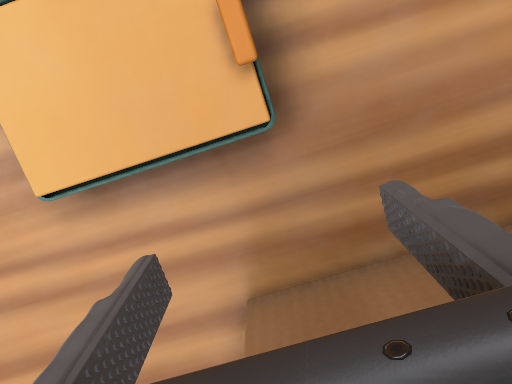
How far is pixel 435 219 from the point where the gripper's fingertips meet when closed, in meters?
0.080

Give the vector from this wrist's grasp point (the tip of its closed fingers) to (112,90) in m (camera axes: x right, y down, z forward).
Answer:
(-0.100, -0.090, 0.061)

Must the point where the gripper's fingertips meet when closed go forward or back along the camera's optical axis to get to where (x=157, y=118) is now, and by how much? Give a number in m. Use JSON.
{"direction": "forward", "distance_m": 0.065}

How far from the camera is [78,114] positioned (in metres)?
0.249

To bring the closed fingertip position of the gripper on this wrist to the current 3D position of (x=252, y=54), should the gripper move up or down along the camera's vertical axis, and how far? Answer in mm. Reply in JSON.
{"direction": "up", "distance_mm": 106}

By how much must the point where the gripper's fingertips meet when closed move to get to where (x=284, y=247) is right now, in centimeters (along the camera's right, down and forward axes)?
(1.6, 2.2, 13.0)

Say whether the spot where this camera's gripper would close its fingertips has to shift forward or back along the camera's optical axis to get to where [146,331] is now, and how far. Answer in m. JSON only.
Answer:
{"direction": "back", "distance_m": 0.033}

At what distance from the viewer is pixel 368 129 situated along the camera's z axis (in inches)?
11.39

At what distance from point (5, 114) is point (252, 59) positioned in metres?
0.166

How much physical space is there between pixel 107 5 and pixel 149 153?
0.093 m

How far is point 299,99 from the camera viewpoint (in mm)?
284

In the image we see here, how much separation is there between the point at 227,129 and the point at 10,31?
14.7 centimetres

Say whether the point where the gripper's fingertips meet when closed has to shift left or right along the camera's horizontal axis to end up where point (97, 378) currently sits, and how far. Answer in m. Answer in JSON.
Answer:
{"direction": "left", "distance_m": 0.055}

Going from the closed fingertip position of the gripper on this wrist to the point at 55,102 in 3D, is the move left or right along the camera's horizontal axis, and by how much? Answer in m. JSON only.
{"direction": "left", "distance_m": 0.138}

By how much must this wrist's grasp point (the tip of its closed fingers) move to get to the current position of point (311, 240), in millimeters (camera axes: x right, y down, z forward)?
(38, 16, 129)

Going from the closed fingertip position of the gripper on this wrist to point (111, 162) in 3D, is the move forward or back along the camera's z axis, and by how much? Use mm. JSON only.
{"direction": "forward", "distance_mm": 73}

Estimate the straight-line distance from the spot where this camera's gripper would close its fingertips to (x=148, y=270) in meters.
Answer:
0.058

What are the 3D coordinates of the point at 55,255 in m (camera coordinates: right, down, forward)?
(-0.168, 0.053, 0.318)

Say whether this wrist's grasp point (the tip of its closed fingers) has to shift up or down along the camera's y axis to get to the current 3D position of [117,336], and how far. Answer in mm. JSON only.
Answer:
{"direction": "down", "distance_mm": 26}

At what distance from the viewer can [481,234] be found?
10.7cm
